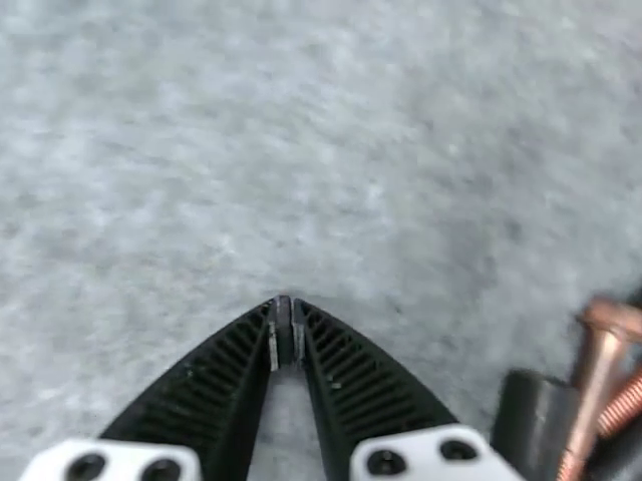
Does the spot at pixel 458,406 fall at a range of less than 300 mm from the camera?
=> yes
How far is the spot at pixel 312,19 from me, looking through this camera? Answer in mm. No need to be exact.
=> That's 122 mm.
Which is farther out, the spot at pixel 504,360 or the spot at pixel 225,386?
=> The spot at pixel 504,360, I'd say.
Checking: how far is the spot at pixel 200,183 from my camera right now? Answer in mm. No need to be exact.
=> 118 mm, roughly.
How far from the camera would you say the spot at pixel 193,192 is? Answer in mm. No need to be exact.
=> I'd estimate 118 mm.
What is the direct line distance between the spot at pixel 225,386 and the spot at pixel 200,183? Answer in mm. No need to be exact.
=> Straight line: 52 mm.
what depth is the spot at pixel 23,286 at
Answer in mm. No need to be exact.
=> Approximately 112 mm.
